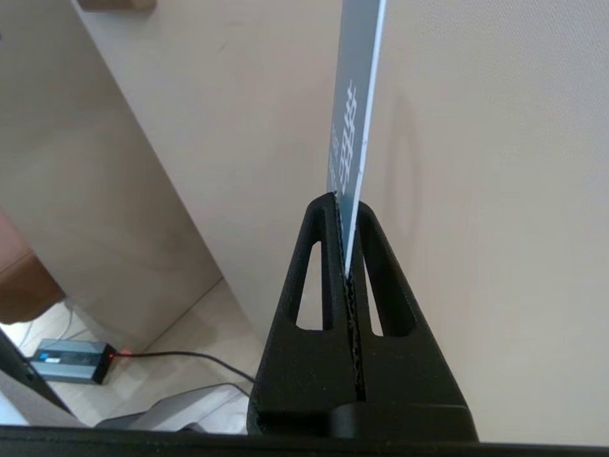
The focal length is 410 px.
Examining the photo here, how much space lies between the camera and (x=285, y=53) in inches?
13.12

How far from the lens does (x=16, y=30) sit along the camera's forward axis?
0.642 meters

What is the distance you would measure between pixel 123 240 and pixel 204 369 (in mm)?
374

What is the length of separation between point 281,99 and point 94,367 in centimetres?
94.4

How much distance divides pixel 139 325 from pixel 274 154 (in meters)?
0.778

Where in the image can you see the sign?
(354, 120)

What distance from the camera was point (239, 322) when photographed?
1.083 meters

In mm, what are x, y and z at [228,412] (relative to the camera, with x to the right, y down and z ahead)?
(-132, 318, 700)

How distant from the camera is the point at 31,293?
2.617 ft

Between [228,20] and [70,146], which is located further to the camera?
[70,146]

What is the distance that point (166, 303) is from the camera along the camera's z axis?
107.3 centimetres

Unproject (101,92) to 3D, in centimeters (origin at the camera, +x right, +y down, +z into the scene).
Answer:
(-39.1, -26.2, 77.7)

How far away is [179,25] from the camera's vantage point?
1.177ft

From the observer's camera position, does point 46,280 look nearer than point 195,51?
No

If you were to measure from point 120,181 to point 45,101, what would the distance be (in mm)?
211

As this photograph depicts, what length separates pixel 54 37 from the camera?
687 mm

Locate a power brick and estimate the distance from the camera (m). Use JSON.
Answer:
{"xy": [71, 360], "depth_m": 1.030}

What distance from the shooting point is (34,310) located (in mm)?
818

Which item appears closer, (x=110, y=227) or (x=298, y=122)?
(x=298, y=122)
